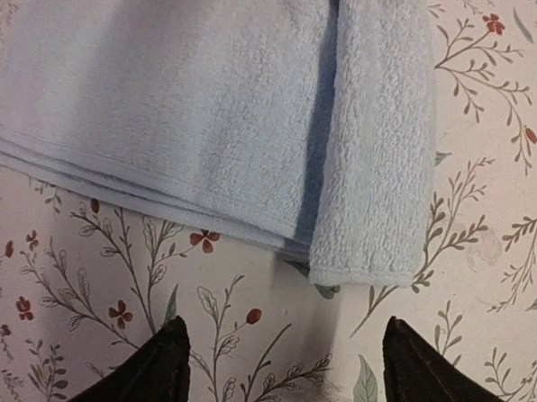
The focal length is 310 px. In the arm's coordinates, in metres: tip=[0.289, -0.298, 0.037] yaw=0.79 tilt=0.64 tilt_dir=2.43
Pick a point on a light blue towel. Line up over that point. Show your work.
Light blue towel: at (173, 95)
Spot straight below the gripper: (291, 313)
Gap right in the picture ≈ -0.056 m
Gap up in the picture ≈ 0.099 m
Picture right, in the arm's axes = (cos(yaw), sin(yaw)) = (cos(0.79), sin(0.79)) = (0.704, 0.710)
Picture up, in the arm's axes = (-sin(yaw), cos(yaw)) = (-0.710, 0.704)
Move = gap right · picture right + gap up · picture up = -0.056 · (0.704, 0.710) + 0.099 · (-0.710, 0.704) = (-0.110, 0.030) m
Target = tip + move = (0.289, -0.298) + (-0.110, 0.030) = (0.179, -0.268) m
Distance to move = √((-0.110)² + 0.030²) = 0.114 m
Lined up already (within 0.02 m)? 0.114 ≥ 0.02, so no
